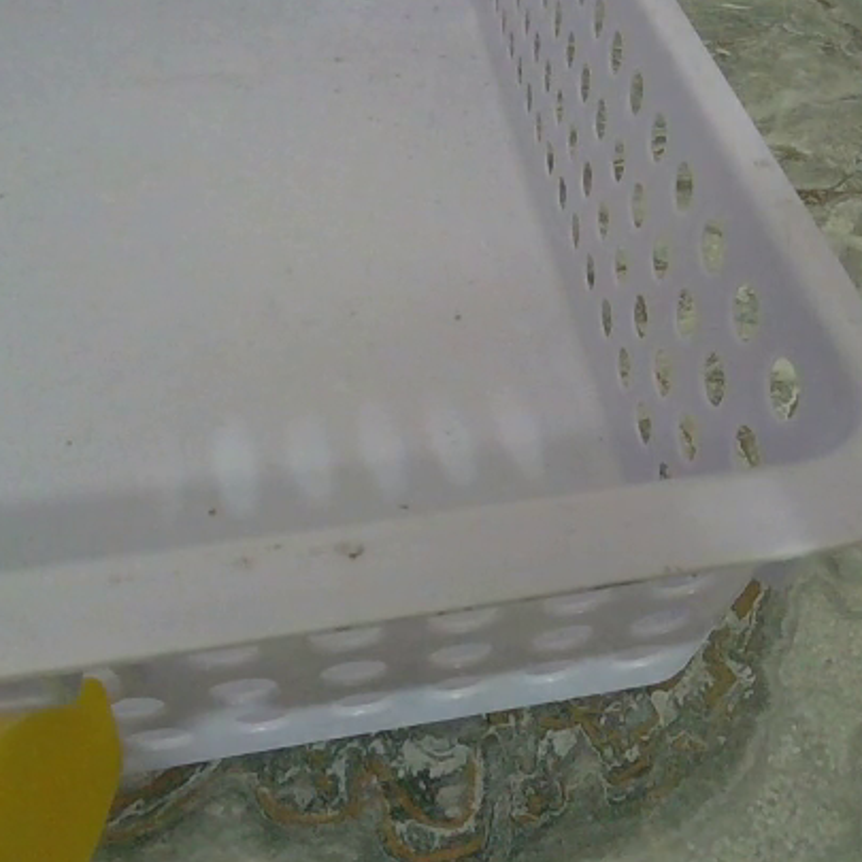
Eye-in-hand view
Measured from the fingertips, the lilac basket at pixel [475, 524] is 1 in away.
